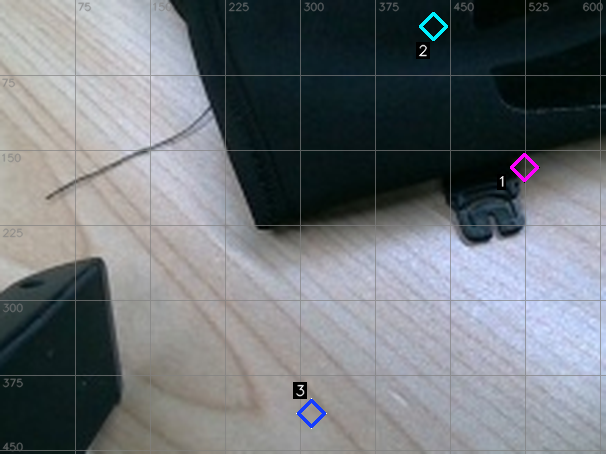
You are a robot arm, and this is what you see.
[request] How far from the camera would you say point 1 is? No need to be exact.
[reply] 11 centimeters.
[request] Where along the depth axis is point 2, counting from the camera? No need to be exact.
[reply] 11 centimeters.
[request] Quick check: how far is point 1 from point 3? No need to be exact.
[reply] 6 centimeters.
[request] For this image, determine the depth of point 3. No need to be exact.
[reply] 9 centimeters.
